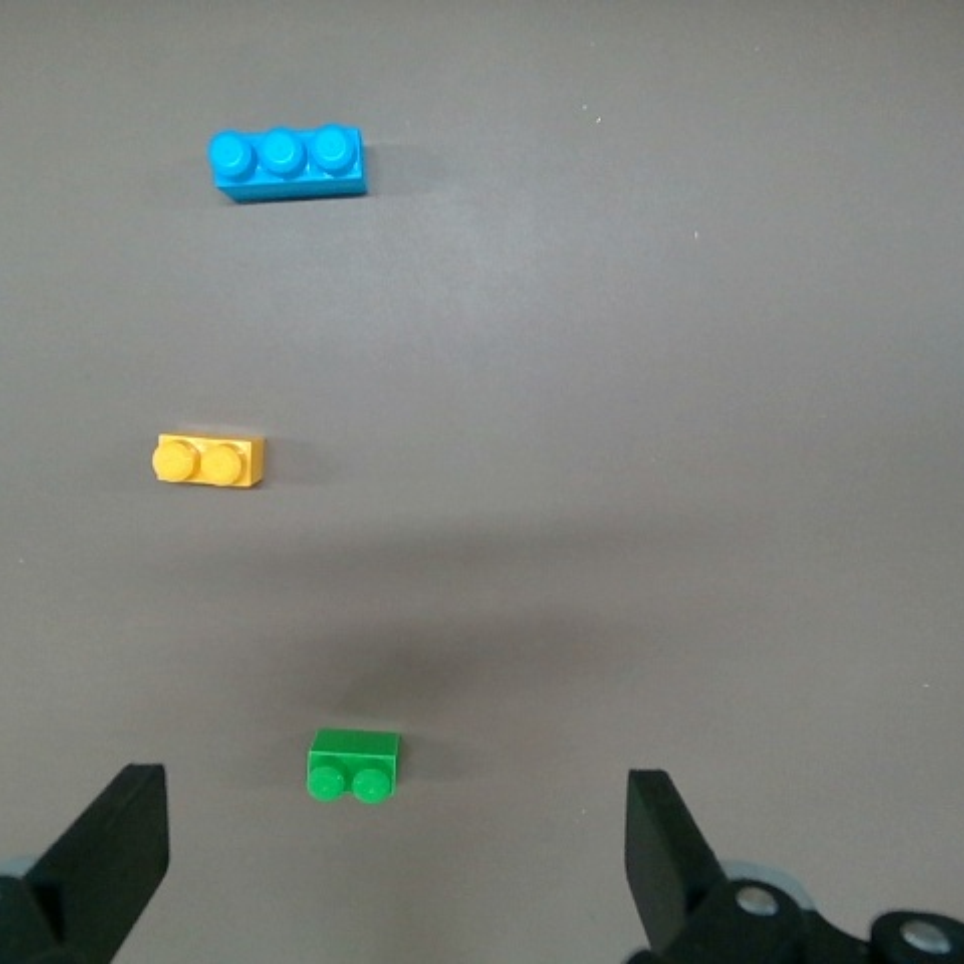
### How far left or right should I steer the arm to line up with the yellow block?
left: 15.7 cm

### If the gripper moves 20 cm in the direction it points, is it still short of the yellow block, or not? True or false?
true

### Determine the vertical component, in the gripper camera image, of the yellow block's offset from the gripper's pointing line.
up: 5.1 cm

